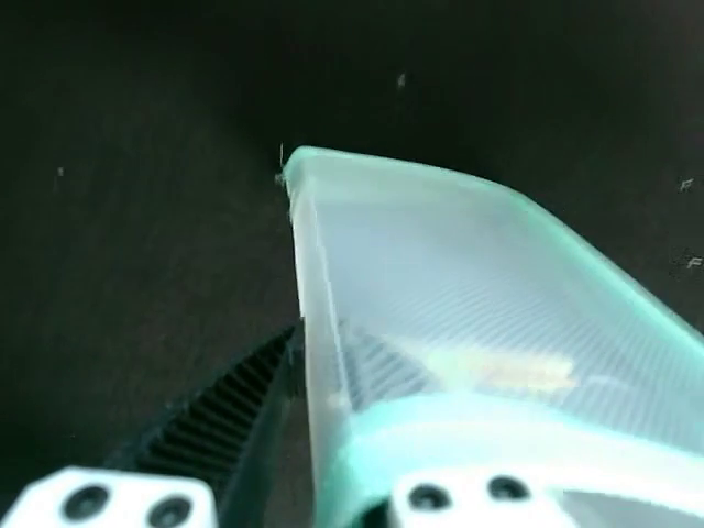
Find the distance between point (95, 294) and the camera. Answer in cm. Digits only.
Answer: 23.6
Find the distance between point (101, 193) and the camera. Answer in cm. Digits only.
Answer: 22.4
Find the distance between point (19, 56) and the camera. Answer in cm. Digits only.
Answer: 20.7
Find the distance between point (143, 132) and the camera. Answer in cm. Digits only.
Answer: 21.9
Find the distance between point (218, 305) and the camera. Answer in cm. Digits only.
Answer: 24.3
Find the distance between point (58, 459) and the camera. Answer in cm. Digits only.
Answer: 25.8
